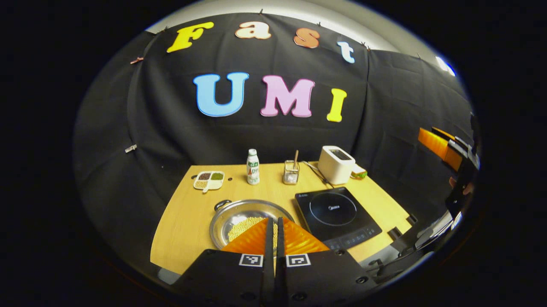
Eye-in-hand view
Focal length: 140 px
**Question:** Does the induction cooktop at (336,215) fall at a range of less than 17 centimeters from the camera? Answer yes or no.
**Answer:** No

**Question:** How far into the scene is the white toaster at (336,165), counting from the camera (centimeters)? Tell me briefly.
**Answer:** 65.2 centimeters, roughly.

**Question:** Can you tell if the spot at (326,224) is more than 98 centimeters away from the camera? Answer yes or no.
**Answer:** No

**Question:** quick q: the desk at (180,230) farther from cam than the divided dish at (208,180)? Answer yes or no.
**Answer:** No

